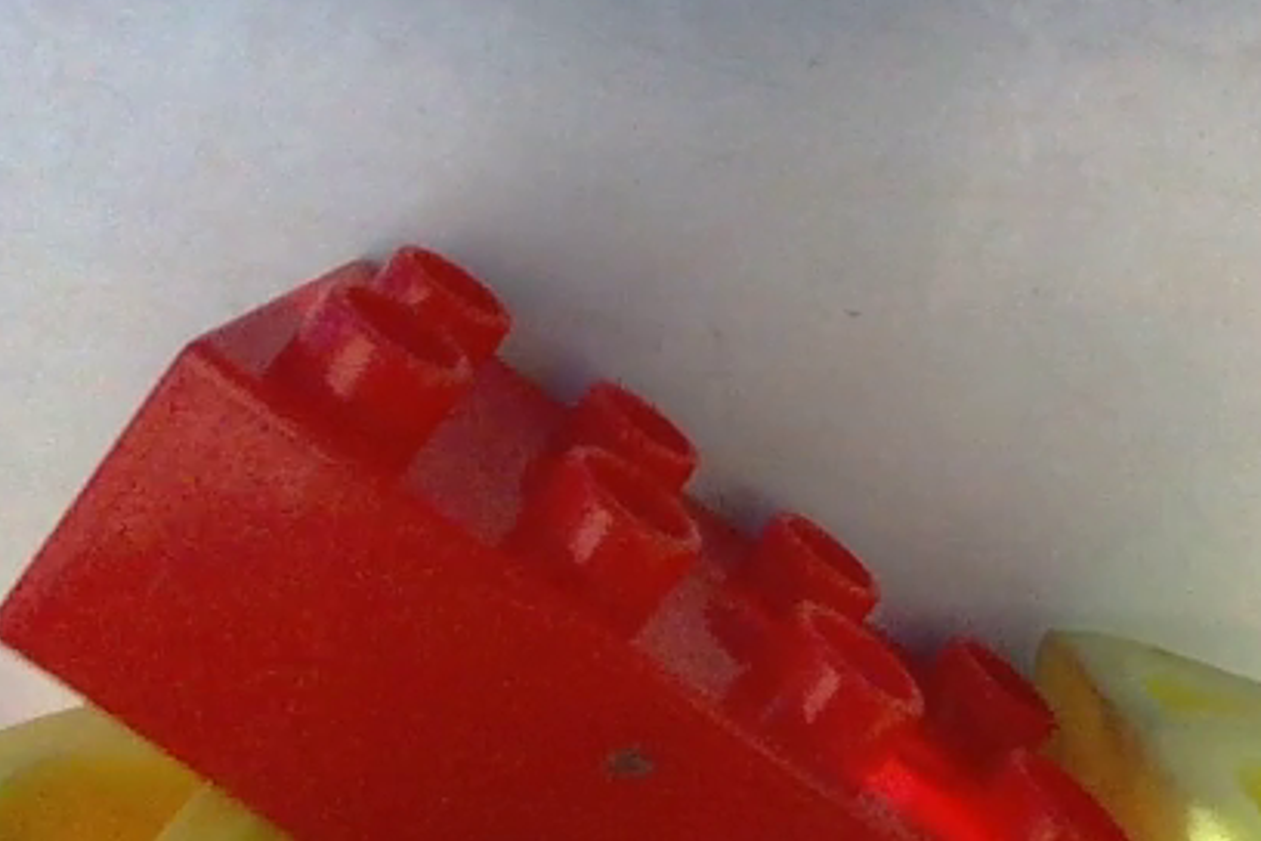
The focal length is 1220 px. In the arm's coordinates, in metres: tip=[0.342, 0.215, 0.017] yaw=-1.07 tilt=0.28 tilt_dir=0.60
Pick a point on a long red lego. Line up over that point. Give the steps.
Long red lego: pixel (594, 715)
Where the gripper would land: (725, 688)
Gap right in the picture: about -0.007 m
Gap up in the picture: about 0.015 m (measured in the arm's xy plane; from this camera angle, the point appears below the landing spot)
Picture right, in the arm's axes = (cos(yaw), sin(yaw)) = (cos(-1.07), sin(-1.07)) = (0.480, -0.877)
Picture up, in the arm's axes = (-sin(yaw), cos(yaw)) = (0.877, 0.480)
Move = gap right * picture right + gap up * picture up = -0.007 * (0.480, -0.877) + 0.015 * (0.877, 0.480) = (0.010, 0.013) m
Goal = tip + move = (0.342, 0.215) + (0.010, 0.013) = (0.352, 0.228) m
Distance to move = sqrt(0.010^2 + 0.013^2) = 0.016 m
Lined up before the move (within 0.02 m)? 0.016 < 0.02, so yes
